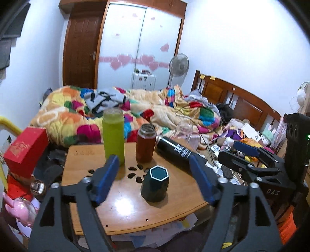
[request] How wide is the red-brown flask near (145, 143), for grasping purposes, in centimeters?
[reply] about 5.8 centimeters
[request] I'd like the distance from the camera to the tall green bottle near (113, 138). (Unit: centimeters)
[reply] about 30.6 centimeters
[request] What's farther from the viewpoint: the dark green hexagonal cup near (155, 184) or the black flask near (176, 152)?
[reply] the black flask
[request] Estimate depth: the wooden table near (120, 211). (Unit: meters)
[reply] about 0.231 meters
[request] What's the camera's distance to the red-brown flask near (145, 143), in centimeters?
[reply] about 35.8 centimeters
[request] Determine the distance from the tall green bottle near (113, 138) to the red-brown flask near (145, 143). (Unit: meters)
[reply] about 0.101 meters
